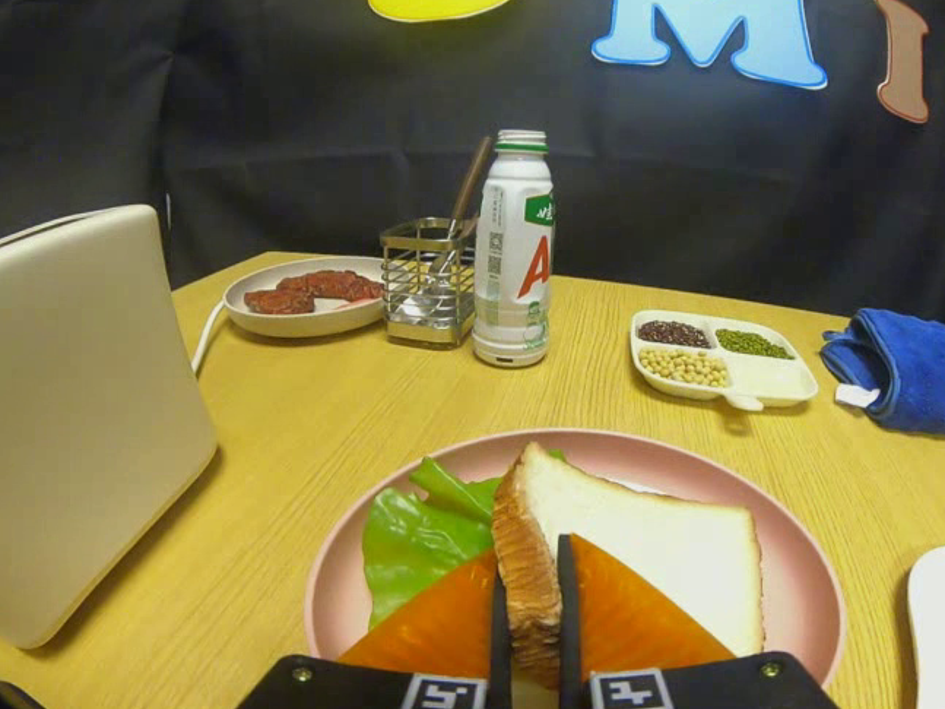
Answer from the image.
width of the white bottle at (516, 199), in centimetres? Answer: Approximately 5.6 cm
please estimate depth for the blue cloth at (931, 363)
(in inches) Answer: Approximately 12.2 in
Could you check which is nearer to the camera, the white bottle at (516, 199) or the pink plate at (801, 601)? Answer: The pink plate
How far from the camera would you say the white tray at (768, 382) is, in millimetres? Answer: Approximately 358 mm
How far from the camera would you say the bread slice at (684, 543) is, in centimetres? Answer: Approximately 15.4 cm
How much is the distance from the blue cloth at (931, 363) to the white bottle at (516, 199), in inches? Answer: Approximately 14.9 in
